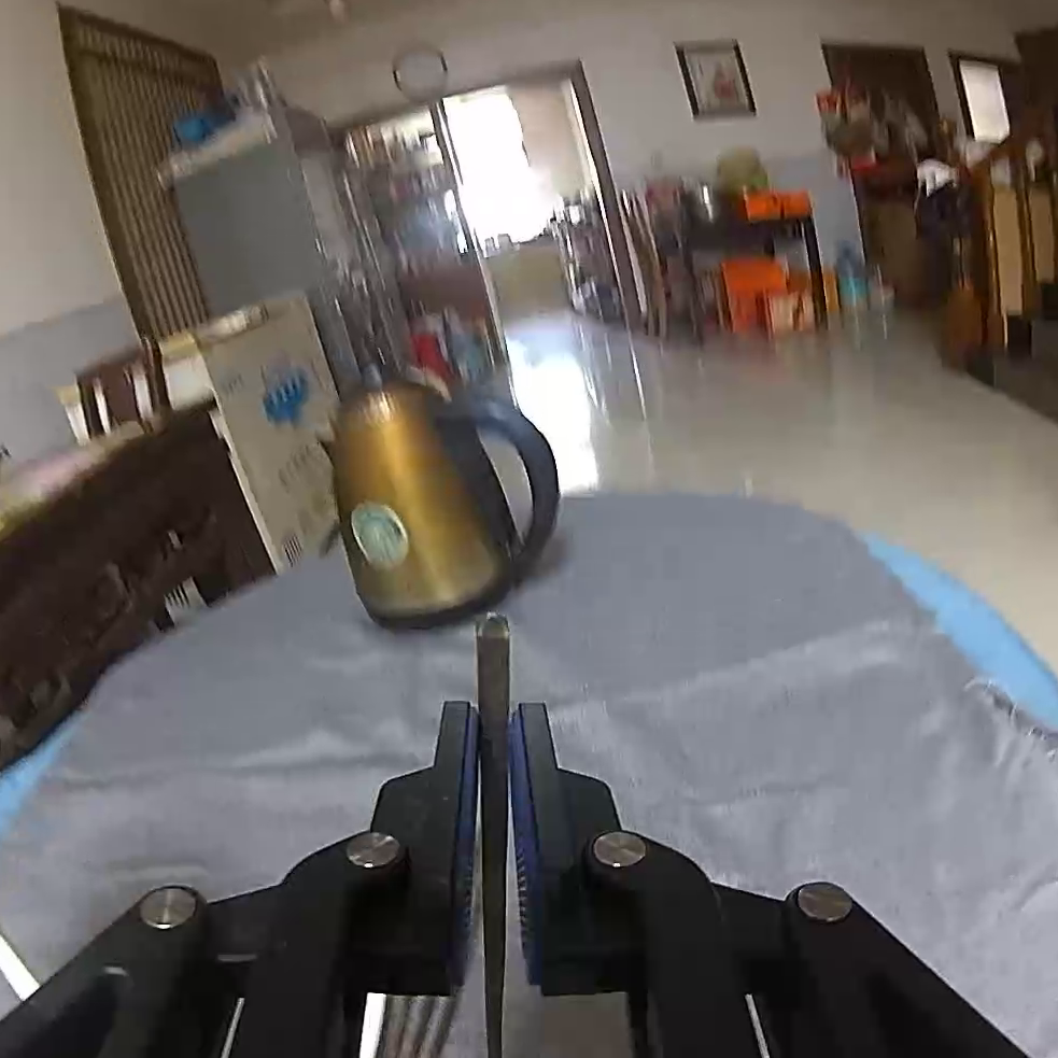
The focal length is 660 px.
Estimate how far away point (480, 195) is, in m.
4.35
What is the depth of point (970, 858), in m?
0.25
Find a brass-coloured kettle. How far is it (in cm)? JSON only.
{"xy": [434, 542], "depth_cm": 56.1}
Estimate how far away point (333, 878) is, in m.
0.08
